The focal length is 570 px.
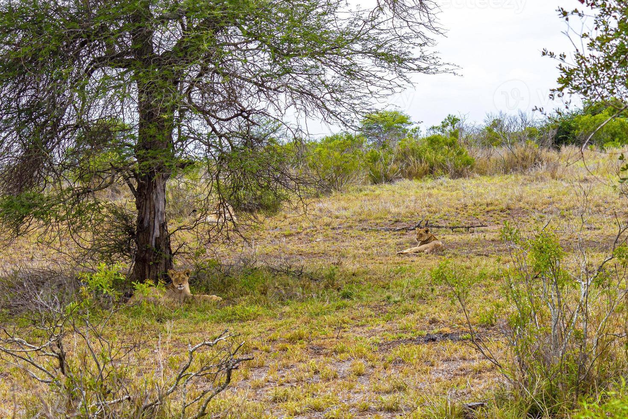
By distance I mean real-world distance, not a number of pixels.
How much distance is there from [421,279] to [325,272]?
64.4 inches

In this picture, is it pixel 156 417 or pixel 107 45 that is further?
pixel 107 45

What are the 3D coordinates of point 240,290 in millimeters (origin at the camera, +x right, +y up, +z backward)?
(-1099, -1207, -8570)

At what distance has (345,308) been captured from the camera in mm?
7547

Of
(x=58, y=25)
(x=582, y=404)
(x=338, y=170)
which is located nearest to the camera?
(x=582, y=404)

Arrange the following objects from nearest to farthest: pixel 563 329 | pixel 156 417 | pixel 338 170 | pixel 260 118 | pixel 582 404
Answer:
1. pixel 582 404
2. pixel 156 417
3. pixel 563 329
4. pixel 260 118
5. pixel 338 170

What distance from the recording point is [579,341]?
4.29m

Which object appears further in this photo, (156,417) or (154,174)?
(154,174)

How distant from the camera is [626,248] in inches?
176

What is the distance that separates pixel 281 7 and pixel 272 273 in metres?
4.11

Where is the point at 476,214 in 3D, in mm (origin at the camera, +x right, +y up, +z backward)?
(3936, -119, -13883)

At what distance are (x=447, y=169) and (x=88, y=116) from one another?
15.8 metres

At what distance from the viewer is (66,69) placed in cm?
700

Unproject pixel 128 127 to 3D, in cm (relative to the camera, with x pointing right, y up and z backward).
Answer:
(-244, 108, -754)

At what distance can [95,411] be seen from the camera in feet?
11.8

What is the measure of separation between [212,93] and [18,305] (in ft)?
13.0

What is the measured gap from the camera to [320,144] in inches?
803

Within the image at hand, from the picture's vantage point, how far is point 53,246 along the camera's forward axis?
13156mm

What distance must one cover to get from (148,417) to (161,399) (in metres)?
0.34

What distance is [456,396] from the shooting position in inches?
171

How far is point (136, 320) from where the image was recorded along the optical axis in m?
7.08

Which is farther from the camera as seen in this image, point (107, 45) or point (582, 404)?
point (107, 45)

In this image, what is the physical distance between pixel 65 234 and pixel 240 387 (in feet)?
16.0
